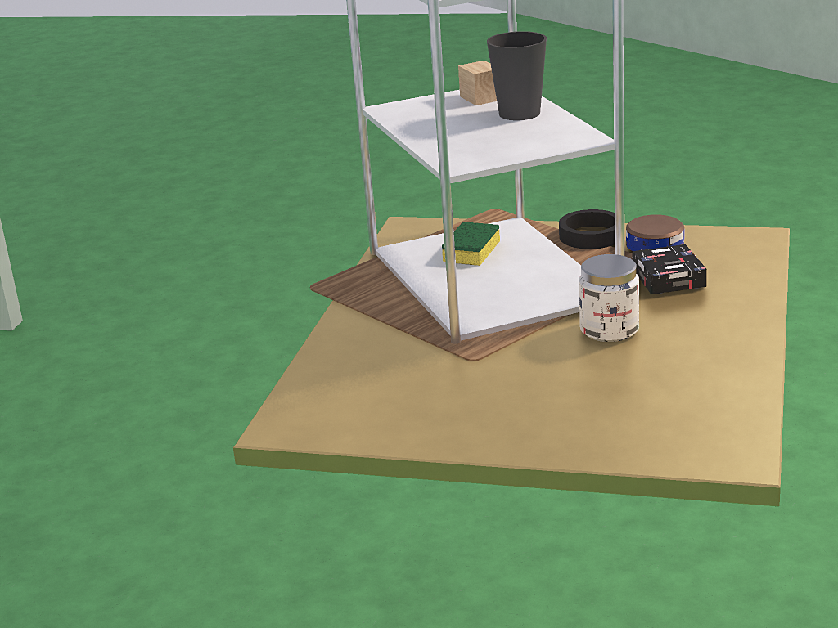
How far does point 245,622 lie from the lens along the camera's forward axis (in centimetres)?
263.2

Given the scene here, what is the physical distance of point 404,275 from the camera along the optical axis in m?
2.03

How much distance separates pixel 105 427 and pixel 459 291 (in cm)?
160.1

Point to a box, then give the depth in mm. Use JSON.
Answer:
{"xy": [669, 269], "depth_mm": 1941}

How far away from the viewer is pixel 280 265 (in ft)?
13.47

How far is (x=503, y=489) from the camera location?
9.748 ft

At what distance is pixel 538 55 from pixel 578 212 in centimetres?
34.0

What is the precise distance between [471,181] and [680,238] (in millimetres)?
2587

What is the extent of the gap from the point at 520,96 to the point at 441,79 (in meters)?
0.25

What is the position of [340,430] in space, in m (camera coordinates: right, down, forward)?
(-0.094, 0.139, 1.676)

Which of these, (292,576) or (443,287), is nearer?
(443,287)

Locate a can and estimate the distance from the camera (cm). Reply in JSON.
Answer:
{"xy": [654, 232], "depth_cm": 204.2}

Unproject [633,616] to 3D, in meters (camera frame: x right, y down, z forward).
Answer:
(0.392, 0.552, 2.569)

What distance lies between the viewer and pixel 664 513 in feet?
9.36

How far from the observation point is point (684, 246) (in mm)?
2007

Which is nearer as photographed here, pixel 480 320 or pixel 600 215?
pixel 480 320

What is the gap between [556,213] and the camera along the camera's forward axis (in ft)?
14.15

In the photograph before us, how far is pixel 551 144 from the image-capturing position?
72.32 inches

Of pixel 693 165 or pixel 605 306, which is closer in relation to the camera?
pixel 605 306
